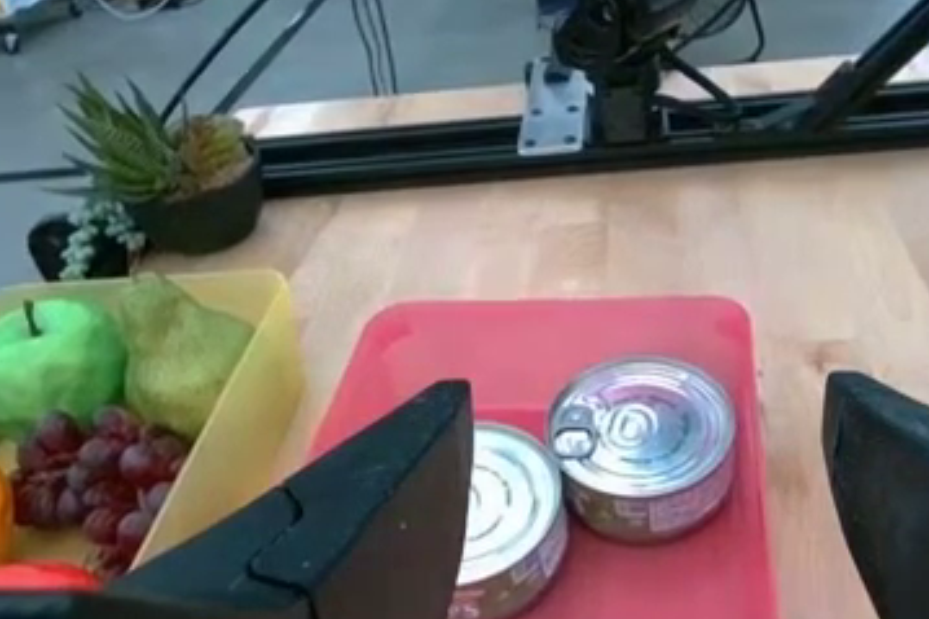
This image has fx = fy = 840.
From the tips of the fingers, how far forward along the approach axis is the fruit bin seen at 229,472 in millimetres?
228 mm
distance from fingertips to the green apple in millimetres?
414 mm
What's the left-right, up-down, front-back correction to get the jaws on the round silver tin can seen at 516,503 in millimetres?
left by 32 mm, down by 161 mm and forward by 197 mm
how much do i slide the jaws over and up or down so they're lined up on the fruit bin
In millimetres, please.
left by 165 mm and down by 167 mm
